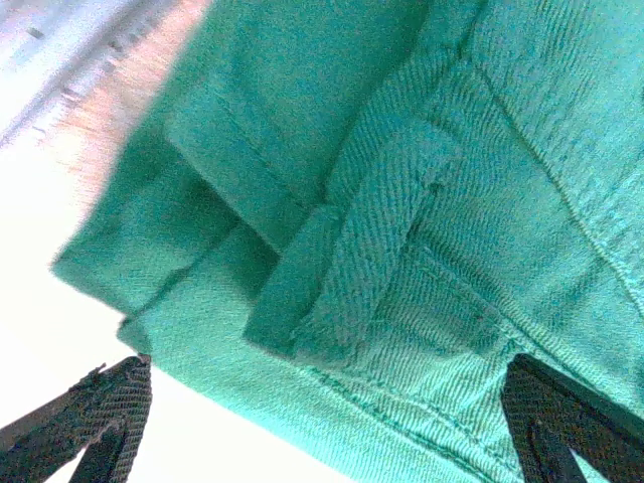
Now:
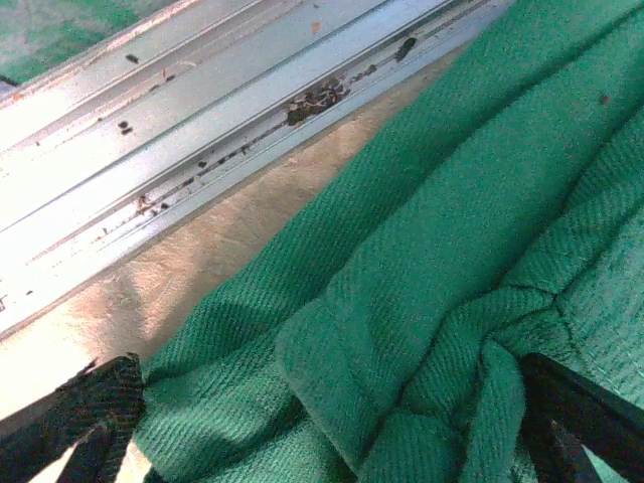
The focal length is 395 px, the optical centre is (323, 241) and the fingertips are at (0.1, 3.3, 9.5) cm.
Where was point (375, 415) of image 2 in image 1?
[298, 205]
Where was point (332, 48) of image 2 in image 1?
out of view
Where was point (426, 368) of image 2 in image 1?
[341, 157]
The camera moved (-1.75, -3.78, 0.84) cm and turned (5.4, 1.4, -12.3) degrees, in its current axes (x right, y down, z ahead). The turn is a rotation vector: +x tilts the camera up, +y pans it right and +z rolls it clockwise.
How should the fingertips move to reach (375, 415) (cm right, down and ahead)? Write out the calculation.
Same point in image 1: (298, 205)
Lens distortion: small
Corrected for the turn = (298, 205) rotated by (-5.4, -1.4, 12.3) degrees = (293, 237)
Shift in y = 237 - 415 = -178 px
Pixels from centre = 237 - 241 = -4 px
Depth = (focal length × move down - pixels from centre × move ahead) / shift = (395 × (-3.78) - (-4) × 0.84) / (-178) = (-1493.1 - (-3.36)) / (-178) = -1489.74 / (-178) = 8.4 cm
Right of the camera = (x - centre x) × depth / focal length = (375 - 323) × 8.4 / 395 = 1.1 cm
Down from the camera = (y - centre y) × depth / focal length = (415 - 241) × 8.4 / 395 = 3.7 cm
Offset = (right, down, depth) - fingertips = (1.1, 3.7, 8.4) - (0.1, 3.3, 9.5) = (1.0, 0.4, -1.1) cm
Between the fingers? yes
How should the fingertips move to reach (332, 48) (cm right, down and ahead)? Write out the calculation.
Same point in image 1: out of view, so can't triangulate
Depth by eye ≈ 12.1 cm
Right of the camera = (x - centre x) × depth / focal length = (332 - 323) × 12.1 / 395 = 0.3 cm
Down from the camera = (y - centre y) × depth / focal length = (48 - 241) × 12.1 / 395 = -5.9 cm
Offset = (right, down, depth) - fingertips = (0.3, -5.9, 12.1) - (0.1, 3.3, 9.5) = (0.2, -9.2, 2.6) cm
Between the fingers? no
